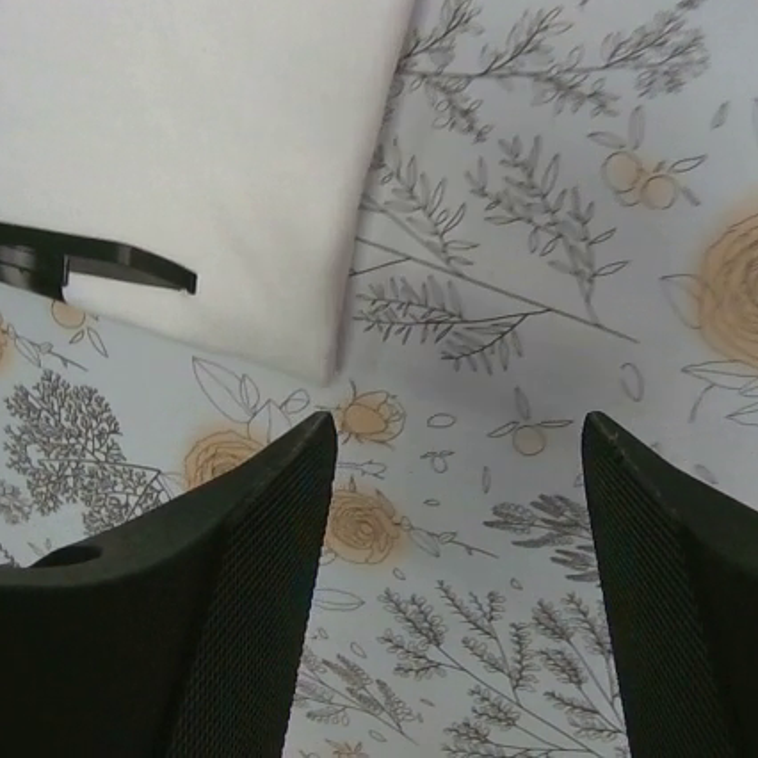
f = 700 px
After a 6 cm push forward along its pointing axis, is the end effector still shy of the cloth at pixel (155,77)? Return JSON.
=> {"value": true}
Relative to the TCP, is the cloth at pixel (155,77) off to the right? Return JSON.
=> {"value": false}
